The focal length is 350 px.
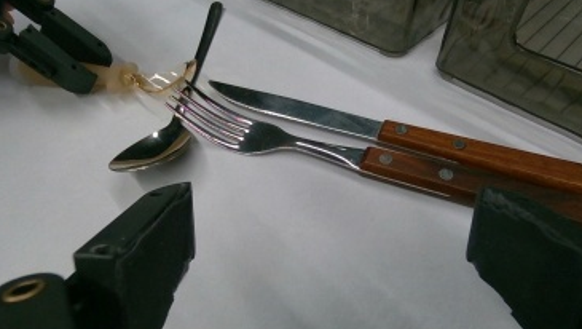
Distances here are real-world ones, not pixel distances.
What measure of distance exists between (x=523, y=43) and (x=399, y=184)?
0.292ft

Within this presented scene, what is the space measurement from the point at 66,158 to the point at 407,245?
18.2 centimetres

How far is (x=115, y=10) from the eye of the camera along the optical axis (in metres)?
0.297

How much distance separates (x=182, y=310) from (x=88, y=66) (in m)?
0.171

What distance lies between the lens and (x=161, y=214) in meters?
0.077

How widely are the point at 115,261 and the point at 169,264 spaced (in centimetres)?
2.1

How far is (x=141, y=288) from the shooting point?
2.60 inches

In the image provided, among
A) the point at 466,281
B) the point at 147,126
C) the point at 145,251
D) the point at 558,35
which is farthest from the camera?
the point at 147,126

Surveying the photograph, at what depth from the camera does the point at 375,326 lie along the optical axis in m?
0.122

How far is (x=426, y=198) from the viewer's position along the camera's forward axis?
0.152 m

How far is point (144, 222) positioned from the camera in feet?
0.235

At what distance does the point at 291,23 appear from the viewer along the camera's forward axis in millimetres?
256

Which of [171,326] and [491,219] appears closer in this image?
[491,219]

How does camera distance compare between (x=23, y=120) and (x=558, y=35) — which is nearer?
(x=558, y=35)

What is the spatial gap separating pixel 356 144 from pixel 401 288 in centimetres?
7.3

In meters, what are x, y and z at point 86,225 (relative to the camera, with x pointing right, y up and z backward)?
(-0.095, -0.029, -0.161)

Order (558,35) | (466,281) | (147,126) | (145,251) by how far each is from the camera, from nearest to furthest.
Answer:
(145,251), (466,281), (558,35), (147,126)

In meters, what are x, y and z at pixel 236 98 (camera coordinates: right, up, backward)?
(-0.031, 0.038, -0.202)

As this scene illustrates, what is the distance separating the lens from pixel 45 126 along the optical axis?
210mm

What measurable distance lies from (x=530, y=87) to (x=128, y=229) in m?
0.185

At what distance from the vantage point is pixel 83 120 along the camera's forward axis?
21.0cm

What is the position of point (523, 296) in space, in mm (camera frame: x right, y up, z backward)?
(49, -28, -71)

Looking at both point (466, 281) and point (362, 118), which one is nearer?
point (466, 281)
